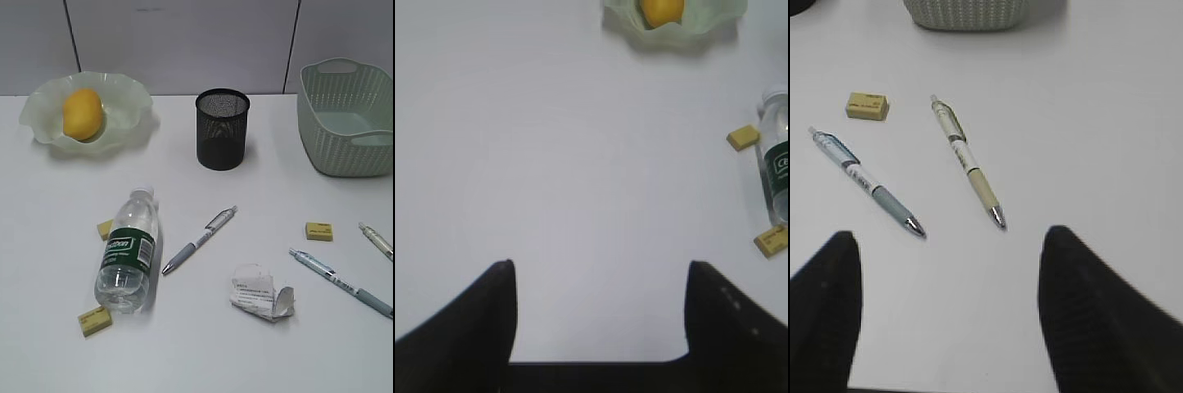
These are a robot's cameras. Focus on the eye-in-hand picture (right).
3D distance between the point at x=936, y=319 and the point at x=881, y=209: 0.098m
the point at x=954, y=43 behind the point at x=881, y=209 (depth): 0.107m
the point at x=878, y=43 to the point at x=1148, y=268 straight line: 0.325m
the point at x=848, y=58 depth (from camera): 0.486m
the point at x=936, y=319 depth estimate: 0.343m
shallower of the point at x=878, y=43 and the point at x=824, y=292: the point at x=824, y=292
